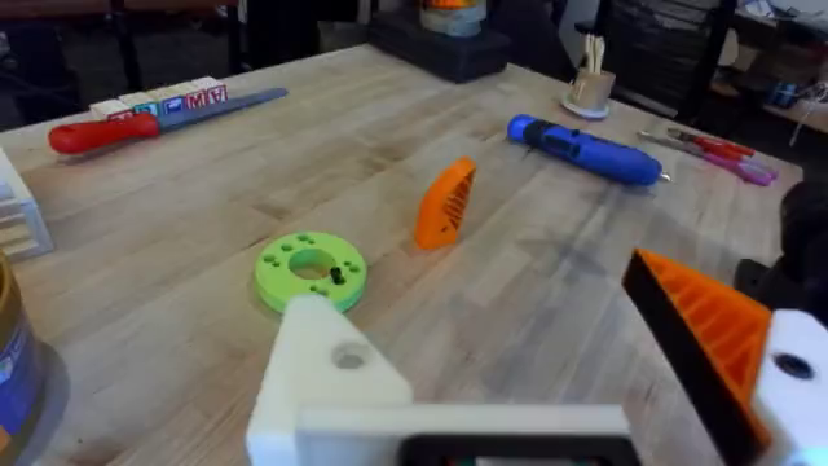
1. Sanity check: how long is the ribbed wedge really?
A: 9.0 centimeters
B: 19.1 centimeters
A: 9.0 centimeters
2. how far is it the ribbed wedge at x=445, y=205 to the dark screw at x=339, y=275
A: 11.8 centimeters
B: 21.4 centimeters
A: 11.8 centimeters
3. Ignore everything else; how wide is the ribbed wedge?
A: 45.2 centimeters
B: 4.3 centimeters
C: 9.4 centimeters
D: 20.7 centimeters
B: 4.3 centimeters
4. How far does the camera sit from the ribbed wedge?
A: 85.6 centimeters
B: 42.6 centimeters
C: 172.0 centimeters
B: 42.6 centimeters
